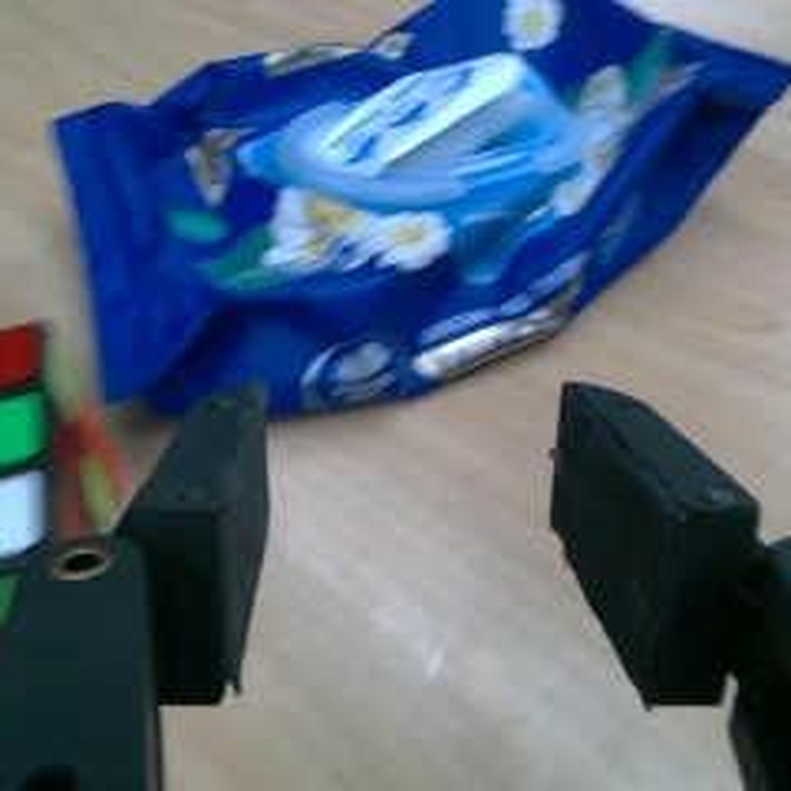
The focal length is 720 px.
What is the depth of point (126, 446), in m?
0.195
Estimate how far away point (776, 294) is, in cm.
21.8
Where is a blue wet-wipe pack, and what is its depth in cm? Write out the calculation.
Pixel: (364, 209)
Opposite edges: (90, 290), (777, 101)
Size in pixels = sqrt((777 - 90)^2 + (290 - 101)^2) = 713 px
Actual size ≈ 20.6 cm
Distance from the camera = focal length * actual size / size in pixels = 720 * 20.6 / 713 = 20.8 cm
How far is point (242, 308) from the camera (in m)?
0.180
